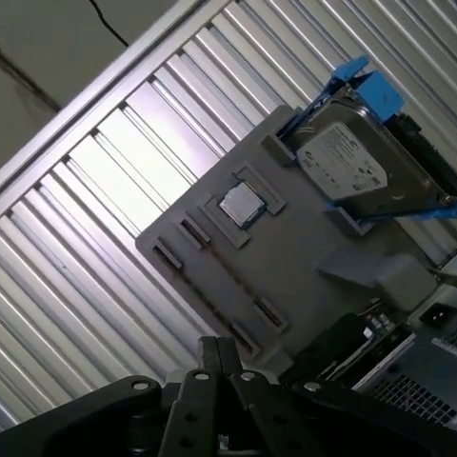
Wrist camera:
Would you mind estimating how wide the small square silver processor chip is?
36 mm

How far is the small square silver processor chip from where the picture was taken?
359 mm

